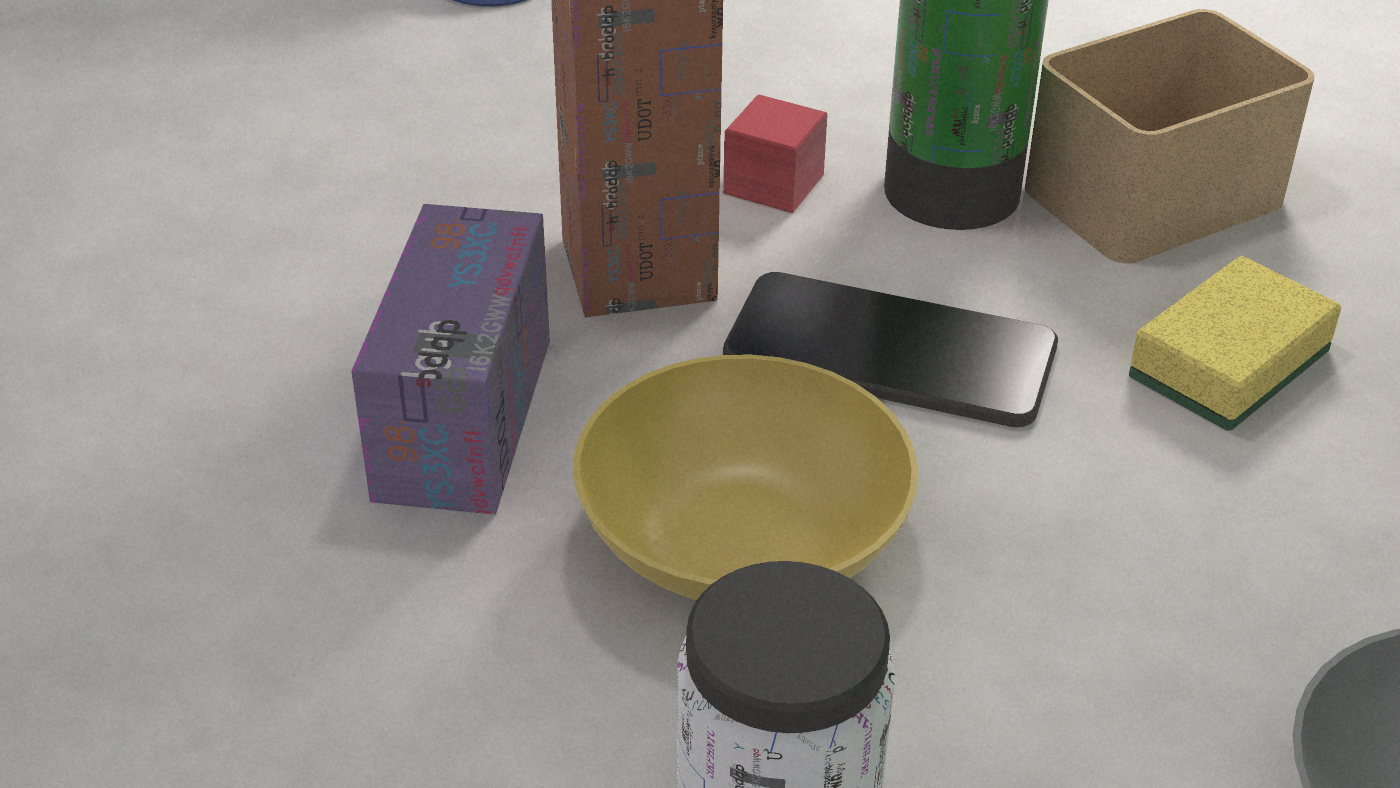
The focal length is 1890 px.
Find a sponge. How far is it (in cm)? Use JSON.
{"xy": [1234, 342], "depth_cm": 90.7}
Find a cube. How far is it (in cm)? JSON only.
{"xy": [774, 153], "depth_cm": 101.8}
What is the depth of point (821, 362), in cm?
92.6
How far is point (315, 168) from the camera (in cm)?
106.8
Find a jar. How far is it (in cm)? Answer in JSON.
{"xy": [784, 682], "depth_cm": 64.0}
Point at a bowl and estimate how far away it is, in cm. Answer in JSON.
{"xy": [743, 470], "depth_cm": 87.1}
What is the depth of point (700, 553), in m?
0.830
